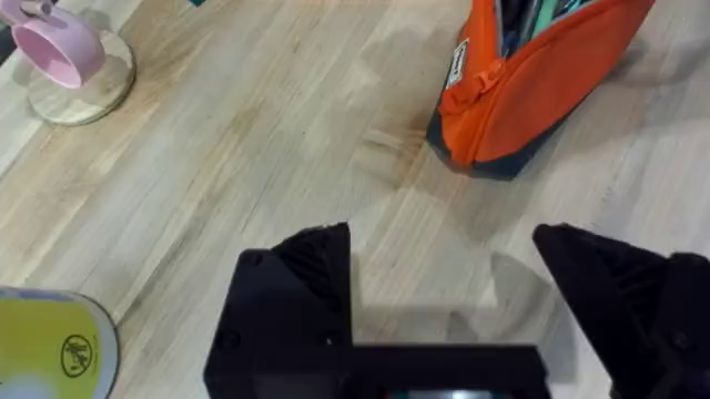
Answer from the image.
Looking through the camera, the surface at 155,41 is about 38.7 centimetres away.
The distance from the surface at 393,300 to the surface at 150,183 is 22.5 centimetres.
The distance between the camera and the surface at 577,268 comes out to 17.2 centimetres.
Along the camera's viewing axis, the surface at 119,187 is 34.5 centimetres out.
In this image, the depth of the surface at 103,96 is roughly 36.4 centimetres.
Between the surface at 103,96 and the surface at 155,41, the distance is 7.3 centimetres.
Measured in 3D, the distance from the surface at 119,187 to the surface at 458,70 is 29.3 centimetres.
Checking the surface at 393,300 against the surface at 150,183, the farther from the camera turns out to be the surface at 150,183.
